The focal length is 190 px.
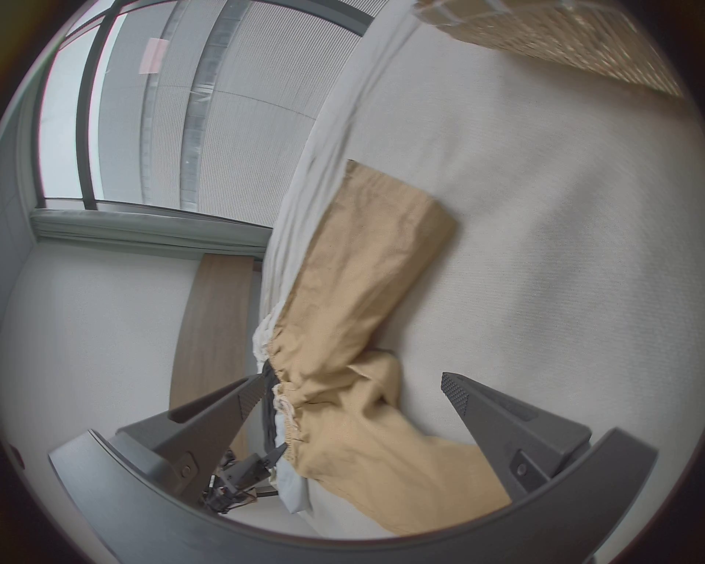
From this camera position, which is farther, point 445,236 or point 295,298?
point 295,298

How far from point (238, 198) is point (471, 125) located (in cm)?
135.0

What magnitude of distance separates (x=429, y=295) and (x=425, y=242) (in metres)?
0.038

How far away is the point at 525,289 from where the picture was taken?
0.075 m

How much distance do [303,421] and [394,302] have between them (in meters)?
0.316

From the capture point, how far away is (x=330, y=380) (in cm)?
18.6

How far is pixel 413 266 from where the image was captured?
128mm

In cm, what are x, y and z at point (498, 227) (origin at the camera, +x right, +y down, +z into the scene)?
(8.4, -3.2, 9.0)

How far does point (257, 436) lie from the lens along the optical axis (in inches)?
27.55

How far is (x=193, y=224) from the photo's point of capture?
3.223 ft

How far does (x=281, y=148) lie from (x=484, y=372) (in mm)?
1262

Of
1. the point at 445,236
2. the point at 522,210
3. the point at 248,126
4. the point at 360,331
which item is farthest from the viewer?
the point at 248,126

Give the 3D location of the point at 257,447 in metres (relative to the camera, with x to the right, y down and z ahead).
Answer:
(-0.443, 0.776, 0.667)

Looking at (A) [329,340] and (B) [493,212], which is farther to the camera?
(A) [329,340]

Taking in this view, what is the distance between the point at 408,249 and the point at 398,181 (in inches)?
3.51

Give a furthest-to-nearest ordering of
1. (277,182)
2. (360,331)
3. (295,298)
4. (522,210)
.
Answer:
(277,182)
(295,298)
(360,331)
(522,210)

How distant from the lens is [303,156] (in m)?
0.767

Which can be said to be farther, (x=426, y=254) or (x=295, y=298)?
(x=295, y=298)

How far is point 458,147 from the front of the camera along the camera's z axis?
4.48 inches

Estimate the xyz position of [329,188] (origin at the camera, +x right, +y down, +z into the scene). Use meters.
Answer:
(-0.043, -0.179, 0.339)

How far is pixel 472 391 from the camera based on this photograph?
0.205 feet

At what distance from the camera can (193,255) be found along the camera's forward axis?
3.703 ft

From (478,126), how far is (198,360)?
124.2cm
